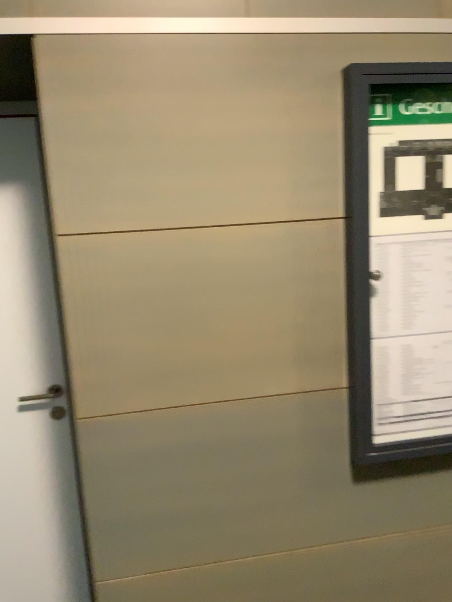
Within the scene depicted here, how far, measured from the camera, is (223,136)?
135 centimetres

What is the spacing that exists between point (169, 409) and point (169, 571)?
1.67 ft

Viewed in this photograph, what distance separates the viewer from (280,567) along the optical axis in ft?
5.14

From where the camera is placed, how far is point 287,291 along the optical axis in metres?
1.44

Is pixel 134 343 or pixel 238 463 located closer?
pixel 134 343

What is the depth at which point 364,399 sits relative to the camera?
1.47 m

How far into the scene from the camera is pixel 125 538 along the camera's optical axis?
58.1 inches

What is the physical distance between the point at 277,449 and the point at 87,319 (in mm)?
675

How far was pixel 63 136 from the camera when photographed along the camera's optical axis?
127cm

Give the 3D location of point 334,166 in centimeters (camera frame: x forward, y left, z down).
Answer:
(141, -30, -35)

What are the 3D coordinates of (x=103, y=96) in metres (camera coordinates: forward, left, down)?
(1.28, 0.31, -0.50)

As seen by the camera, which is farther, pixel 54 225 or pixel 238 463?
pixel 238 463

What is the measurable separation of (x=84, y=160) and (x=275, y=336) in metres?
0.71

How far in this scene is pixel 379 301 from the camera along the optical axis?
1475 millimetres

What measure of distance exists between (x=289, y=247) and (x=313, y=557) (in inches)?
38.4

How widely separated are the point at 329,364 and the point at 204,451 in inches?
17.5

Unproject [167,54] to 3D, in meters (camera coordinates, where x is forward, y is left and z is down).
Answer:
(1.29, 0.15, -0.62)

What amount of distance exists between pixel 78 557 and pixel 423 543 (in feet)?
4.25

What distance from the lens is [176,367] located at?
1424 mm

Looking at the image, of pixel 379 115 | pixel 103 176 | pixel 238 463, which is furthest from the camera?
pixel 238 463

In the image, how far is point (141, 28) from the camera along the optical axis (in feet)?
4.16

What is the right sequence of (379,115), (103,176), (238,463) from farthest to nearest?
(238,463), (379,115), (103,176)

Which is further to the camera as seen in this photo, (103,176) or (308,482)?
(308,482)
